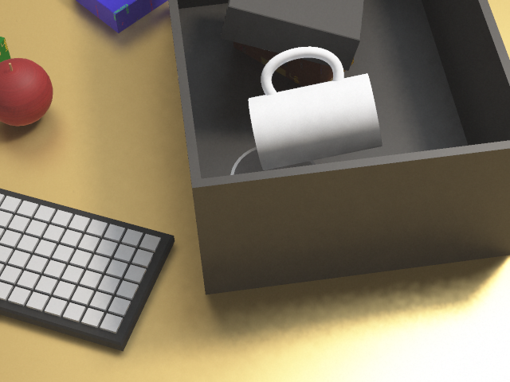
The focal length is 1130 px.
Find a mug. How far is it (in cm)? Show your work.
Position in the image: (313, 114)
Edges: (250, 115), (371, 90)
Apparent span = √((371 - 250)² + (115 - 90)²) = 124 px
Physical span ≈ 11.1 cm
Distance = focal length · physical span / apparent span = 1130 · 11.1 / 124 = 101.2 cm
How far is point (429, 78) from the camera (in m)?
1.24
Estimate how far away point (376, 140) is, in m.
1.03
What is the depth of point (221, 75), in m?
1.25
